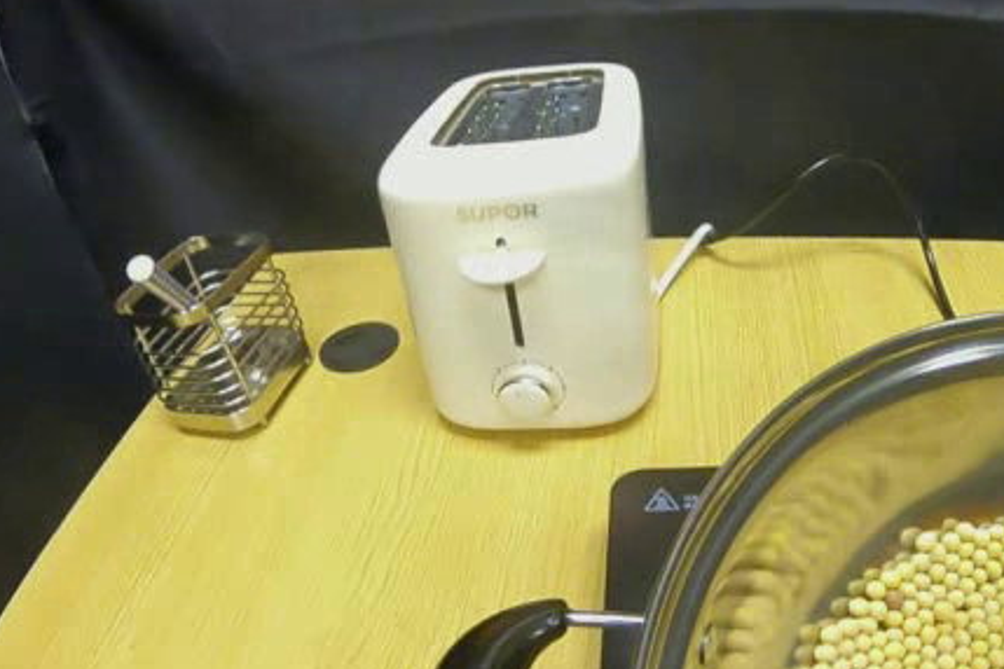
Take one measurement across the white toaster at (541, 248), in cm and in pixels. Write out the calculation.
Real size ≈ 11.5 cm
Edges: (394, 260), (650, 240)
Size in the image = √((650 - 394)² + (260 - 240)²) = 257 px
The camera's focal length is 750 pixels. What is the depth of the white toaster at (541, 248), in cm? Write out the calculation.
Distance from the camera = focal length · real size / size in the image = 750 · 11.5 / 257 = 33.6 cm
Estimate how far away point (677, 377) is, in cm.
41.8
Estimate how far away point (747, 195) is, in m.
0.603
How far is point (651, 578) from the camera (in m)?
0.251
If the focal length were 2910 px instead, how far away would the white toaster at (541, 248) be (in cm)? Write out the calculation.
Distance from the camera = focal length · real size / size in the image = 2910 · 11.5 / 257 = 130.2 cm
